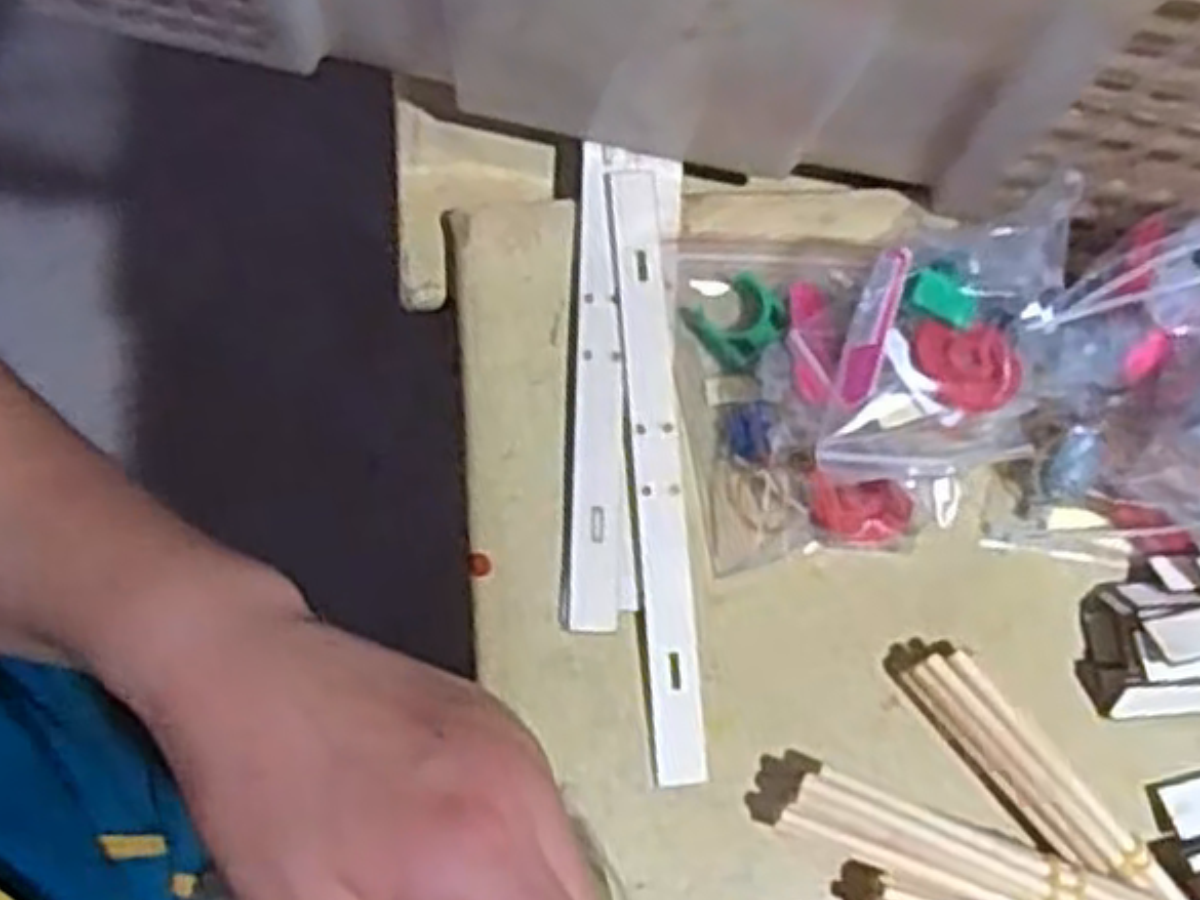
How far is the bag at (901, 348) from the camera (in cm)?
41.5
